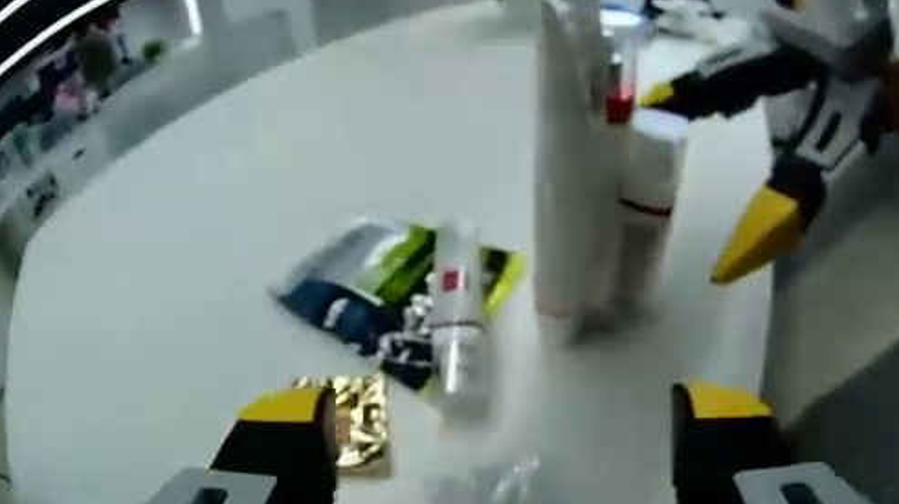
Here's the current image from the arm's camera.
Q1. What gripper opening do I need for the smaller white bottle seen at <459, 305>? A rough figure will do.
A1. A grasp on the smaller white bottle seen at <459, 305> requires a jaw opening of about 3 centimeters.

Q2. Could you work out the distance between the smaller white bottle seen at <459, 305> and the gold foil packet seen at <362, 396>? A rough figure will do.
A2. The Euclidean distance from the smaller white bottle seen at <459, 305> to the gold foil packet seen at <362, 396> measures 8 centimeters.

